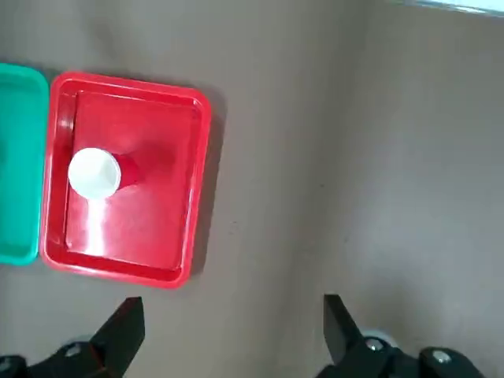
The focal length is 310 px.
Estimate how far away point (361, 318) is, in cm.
54.1
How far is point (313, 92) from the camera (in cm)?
49.9
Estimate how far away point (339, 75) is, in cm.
49.4
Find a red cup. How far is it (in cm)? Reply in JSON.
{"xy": [97, 174], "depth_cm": 42.0}
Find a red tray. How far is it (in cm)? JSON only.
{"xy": [158, 237], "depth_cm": 53.9}
